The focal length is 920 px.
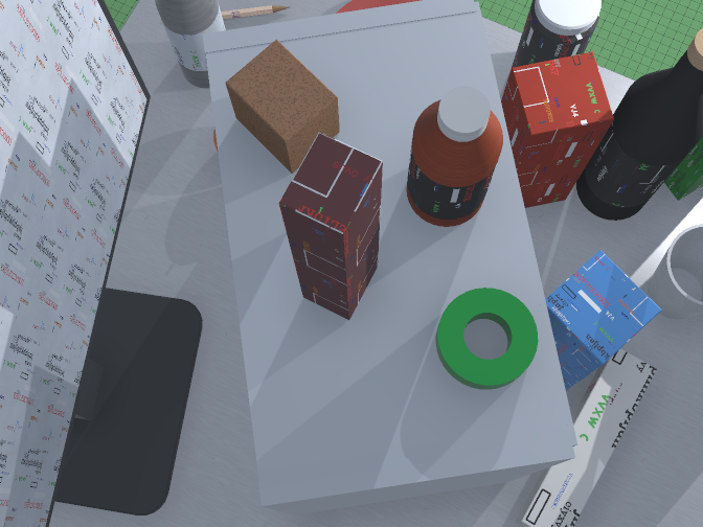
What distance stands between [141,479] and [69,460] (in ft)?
0.248

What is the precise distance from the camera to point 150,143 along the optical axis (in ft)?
3.331

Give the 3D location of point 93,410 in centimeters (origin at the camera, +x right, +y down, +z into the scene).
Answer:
(-26.0, 14.8, 92.3)

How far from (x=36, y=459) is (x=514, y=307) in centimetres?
41.5

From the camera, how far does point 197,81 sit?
1.019 m

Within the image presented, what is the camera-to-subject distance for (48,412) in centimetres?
77.1

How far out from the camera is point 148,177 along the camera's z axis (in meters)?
1.004

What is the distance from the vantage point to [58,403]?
79.0 cm

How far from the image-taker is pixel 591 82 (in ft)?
2.646

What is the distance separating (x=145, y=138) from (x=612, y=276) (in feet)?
1.755

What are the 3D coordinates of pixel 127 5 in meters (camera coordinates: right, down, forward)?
(-0.508, -0.584, 2.077)

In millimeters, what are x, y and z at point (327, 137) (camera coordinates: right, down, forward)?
(-12, -64, 472)

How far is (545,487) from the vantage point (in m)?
0.869

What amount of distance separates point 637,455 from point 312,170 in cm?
58.8

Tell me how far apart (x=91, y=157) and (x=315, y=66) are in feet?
0.725

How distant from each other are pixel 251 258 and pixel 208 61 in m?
0.162

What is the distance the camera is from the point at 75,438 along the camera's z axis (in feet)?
3.005

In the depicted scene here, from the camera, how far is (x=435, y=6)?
712mm
